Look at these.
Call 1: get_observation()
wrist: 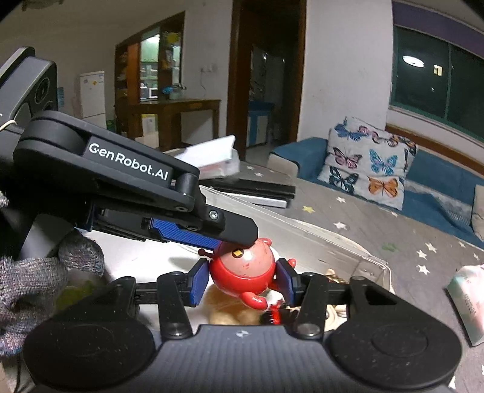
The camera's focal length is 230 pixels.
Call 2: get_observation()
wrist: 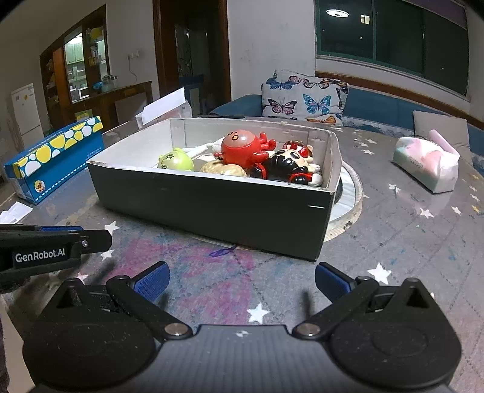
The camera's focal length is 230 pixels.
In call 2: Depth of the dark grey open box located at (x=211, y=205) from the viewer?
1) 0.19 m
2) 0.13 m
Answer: 1
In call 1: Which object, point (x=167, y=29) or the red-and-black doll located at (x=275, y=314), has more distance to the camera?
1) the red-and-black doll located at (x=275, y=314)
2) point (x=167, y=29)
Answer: 2
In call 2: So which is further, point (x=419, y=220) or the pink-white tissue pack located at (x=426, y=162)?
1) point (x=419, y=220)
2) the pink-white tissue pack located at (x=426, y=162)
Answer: 2
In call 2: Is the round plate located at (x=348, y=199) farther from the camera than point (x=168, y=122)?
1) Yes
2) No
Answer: 2
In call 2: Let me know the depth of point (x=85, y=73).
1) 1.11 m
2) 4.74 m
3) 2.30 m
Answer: 3
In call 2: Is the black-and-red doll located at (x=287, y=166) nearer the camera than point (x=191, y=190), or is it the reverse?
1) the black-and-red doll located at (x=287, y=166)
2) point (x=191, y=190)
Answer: 2
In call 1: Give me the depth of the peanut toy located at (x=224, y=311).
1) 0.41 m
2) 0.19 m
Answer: 2
